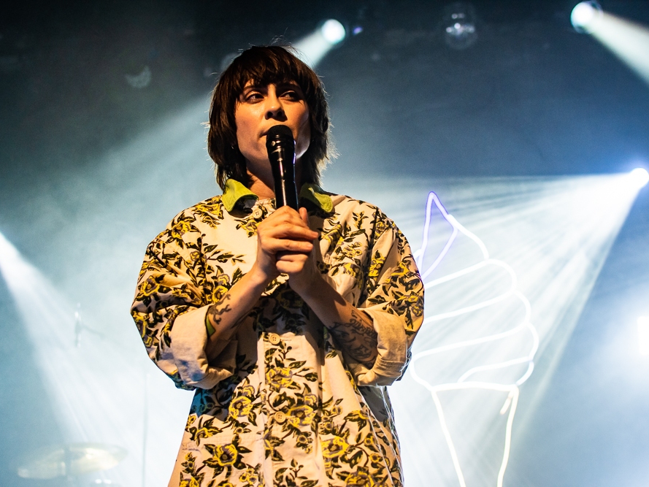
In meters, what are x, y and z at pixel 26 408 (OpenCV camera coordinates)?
(-1.71, 0.95, 3.35)

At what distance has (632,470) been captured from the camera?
3.29 m

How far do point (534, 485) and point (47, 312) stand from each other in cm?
297

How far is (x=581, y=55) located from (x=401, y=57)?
1.16 metres

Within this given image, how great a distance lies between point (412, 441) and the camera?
319cm

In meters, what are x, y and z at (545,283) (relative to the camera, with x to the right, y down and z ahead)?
(1.30, 0.24, 3.48)

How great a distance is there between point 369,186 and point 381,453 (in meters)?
2.96

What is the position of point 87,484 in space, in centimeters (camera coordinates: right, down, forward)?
(-124, 126, 307)

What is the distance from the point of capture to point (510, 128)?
376 centimetres

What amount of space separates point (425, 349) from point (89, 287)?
6.63 feet

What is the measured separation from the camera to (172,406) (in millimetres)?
3331

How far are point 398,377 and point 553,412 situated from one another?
2.80m

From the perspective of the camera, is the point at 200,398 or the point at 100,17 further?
the point at 100,17

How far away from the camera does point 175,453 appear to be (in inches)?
129

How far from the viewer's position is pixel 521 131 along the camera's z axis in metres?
3.77

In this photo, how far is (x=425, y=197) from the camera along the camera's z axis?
142 inches

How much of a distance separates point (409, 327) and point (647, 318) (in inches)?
124

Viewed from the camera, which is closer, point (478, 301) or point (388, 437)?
point (388, 437)

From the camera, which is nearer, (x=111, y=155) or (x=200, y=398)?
(x=200, y=398)

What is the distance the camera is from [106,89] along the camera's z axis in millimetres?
3757

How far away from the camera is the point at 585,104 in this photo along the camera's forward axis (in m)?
3.79
